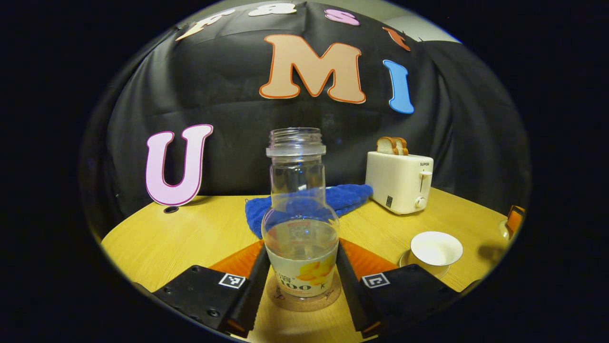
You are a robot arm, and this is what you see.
Check whether the distance from the camera to the point at <365, 125> is below 30 inches. Return a boolean.

true

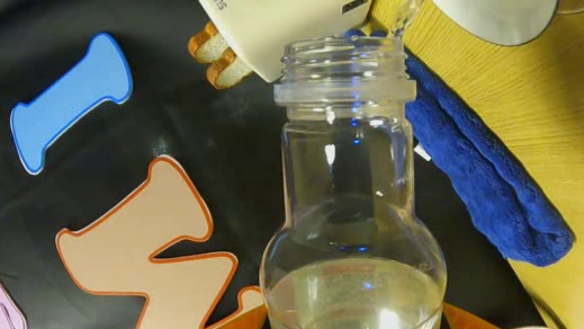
Check whether the distance from the camera to the point at <182, 30> is below 30 inches. Return a boolean.

true

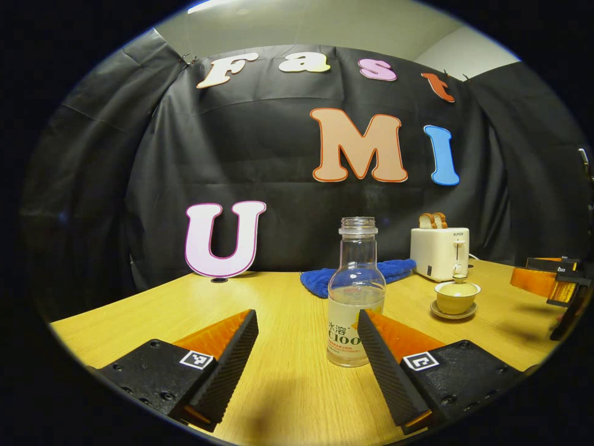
Check whether the distance from the camera to the point at <458, 218> is below 50 inches. Return a boolean.

true

